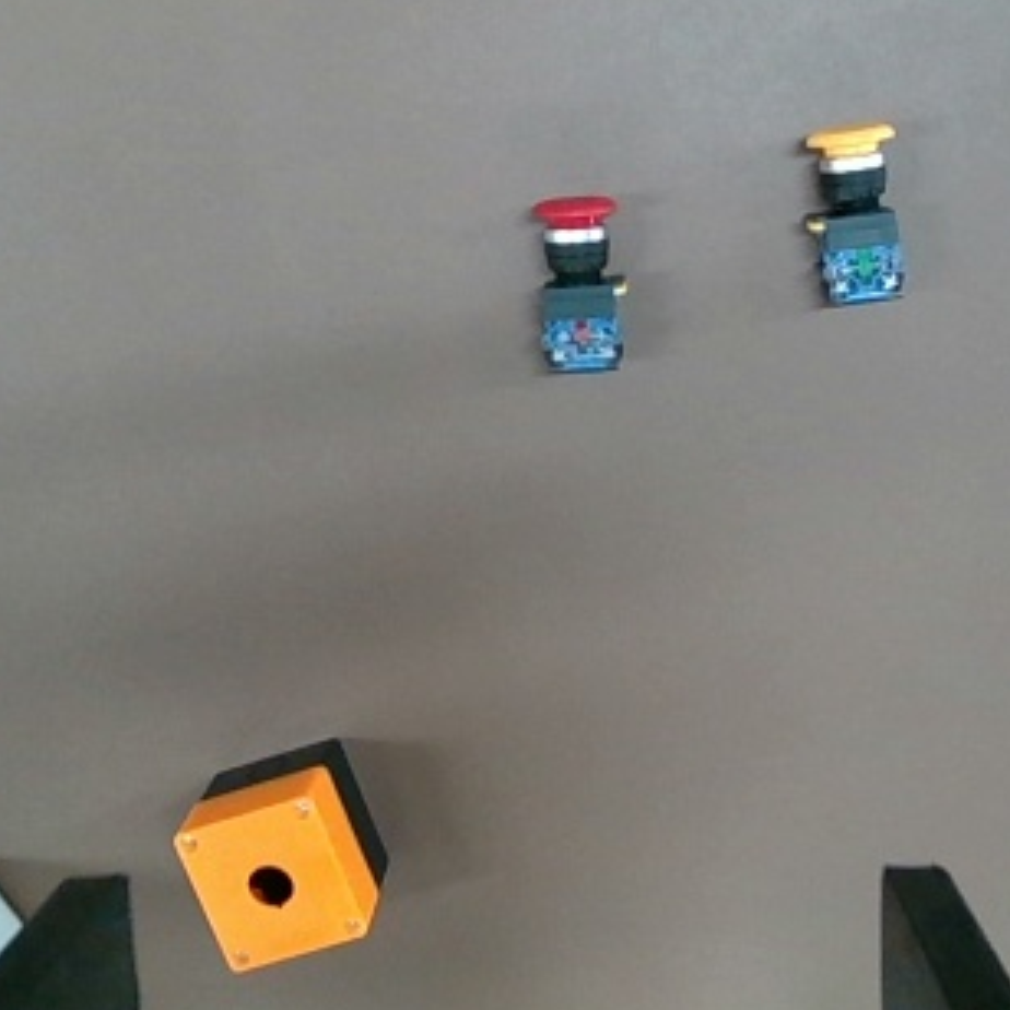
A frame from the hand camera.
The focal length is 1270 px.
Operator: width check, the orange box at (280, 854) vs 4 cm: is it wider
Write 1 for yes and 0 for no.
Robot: 1
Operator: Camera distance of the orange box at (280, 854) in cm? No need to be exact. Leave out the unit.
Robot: 60
